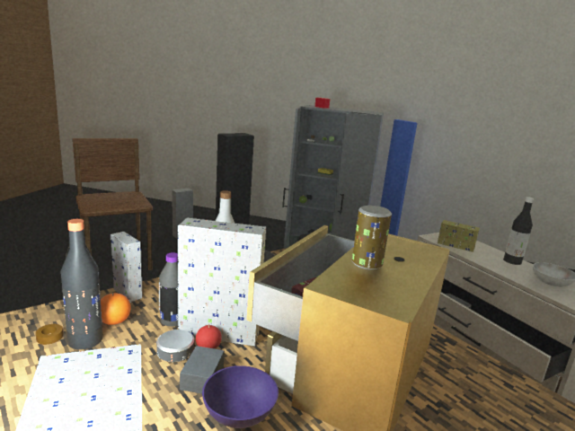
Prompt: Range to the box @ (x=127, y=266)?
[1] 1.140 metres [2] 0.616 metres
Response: [1]

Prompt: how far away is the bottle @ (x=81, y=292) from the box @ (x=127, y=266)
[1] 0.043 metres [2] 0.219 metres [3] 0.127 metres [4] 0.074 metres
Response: [2]

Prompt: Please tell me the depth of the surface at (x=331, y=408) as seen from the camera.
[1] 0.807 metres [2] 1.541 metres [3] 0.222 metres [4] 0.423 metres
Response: [1]

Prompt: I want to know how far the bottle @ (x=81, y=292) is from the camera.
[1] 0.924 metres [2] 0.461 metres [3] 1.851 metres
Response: [1]

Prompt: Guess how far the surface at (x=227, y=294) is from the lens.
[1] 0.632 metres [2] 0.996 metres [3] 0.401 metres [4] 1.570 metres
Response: [2]

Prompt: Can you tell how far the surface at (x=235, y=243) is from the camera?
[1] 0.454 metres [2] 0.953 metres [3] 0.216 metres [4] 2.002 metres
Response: [2]

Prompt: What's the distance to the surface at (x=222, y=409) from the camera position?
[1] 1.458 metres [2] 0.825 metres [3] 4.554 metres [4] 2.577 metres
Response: [2]

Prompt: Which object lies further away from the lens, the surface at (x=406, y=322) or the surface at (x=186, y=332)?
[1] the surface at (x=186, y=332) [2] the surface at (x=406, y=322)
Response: [1]

